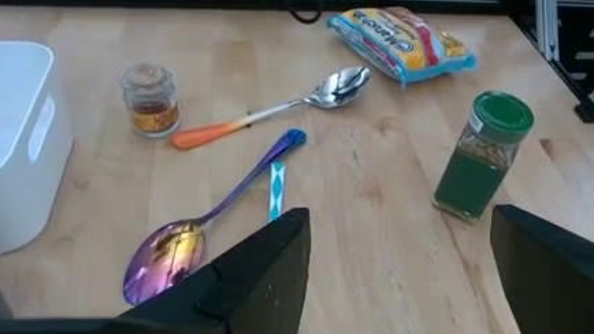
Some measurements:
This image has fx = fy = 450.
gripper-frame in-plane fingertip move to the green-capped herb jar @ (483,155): Right: 0.082 m; down: 0.064 m.
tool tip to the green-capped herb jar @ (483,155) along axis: 0.205 m.
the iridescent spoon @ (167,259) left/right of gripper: Left.
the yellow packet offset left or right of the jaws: Right: 0.040 m.
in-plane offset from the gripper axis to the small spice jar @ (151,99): Left: 0.180 m; down: 0.035 m.
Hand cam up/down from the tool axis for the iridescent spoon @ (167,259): Down.
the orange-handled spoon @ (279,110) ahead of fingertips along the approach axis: 0.318 m.
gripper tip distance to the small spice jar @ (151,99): 0.316 m.
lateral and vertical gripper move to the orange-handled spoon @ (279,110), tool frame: Left: 0.086 m; down: 0.062 m.
